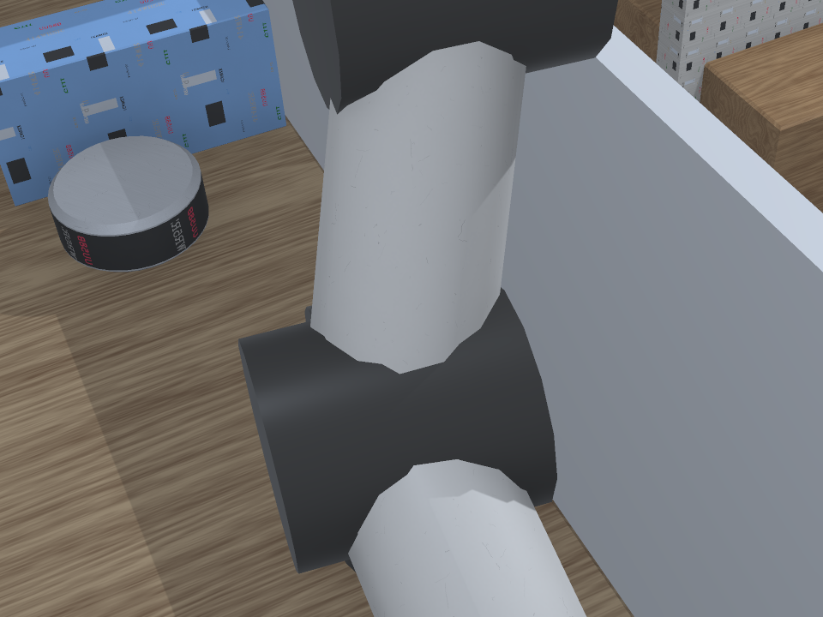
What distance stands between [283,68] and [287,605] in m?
0.62

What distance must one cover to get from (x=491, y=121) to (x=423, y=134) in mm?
17

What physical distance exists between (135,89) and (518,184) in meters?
0.23

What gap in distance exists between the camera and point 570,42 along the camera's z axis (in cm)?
29.4

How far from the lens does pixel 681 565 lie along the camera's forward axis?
0.67 meters

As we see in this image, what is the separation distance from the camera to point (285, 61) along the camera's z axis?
1.07 m

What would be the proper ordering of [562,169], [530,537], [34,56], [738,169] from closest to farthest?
[530,537] → [738,169] → [562,169] → [34,56]

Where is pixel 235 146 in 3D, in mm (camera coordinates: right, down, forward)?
(-107, -99, 785)

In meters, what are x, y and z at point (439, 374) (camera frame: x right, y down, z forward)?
(0.006, 0.015, 0.297)

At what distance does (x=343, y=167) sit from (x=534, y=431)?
75 mm

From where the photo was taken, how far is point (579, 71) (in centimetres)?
58.2

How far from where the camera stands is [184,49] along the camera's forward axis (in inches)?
28.84

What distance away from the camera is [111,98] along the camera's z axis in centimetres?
73.4

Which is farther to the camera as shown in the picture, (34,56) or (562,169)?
(34,56)

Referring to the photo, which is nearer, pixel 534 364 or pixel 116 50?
pixel 534 364

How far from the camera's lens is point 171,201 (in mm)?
696

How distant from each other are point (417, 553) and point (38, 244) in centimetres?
50.0

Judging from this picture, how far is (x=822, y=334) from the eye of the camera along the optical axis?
475 mm

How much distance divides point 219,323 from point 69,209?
0.347ft

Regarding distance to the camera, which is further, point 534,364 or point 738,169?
point 738,169

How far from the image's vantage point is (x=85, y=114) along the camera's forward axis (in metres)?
0.73

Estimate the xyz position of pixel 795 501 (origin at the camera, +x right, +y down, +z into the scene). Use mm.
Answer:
(160, 81, 537)

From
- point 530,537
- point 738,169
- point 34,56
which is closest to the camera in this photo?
point 530,537
